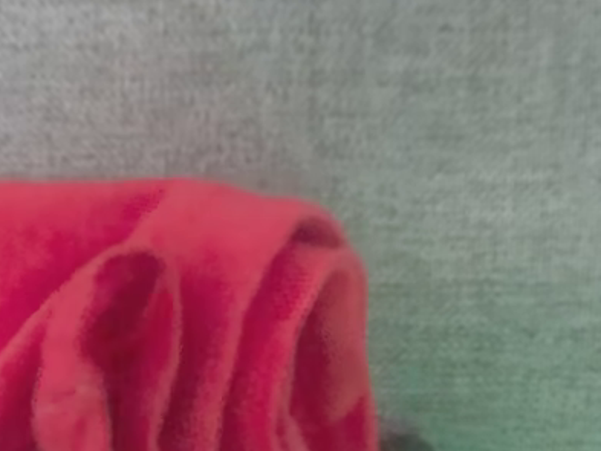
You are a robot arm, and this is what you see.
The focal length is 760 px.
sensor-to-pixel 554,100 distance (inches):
3.8
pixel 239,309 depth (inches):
3.4
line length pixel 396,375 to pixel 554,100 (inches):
1.5
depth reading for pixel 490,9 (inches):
3.9
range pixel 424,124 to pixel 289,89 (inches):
0.7
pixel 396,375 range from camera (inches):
3.6
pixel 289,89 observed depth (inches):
3.9
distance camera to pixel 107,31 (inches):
4.0
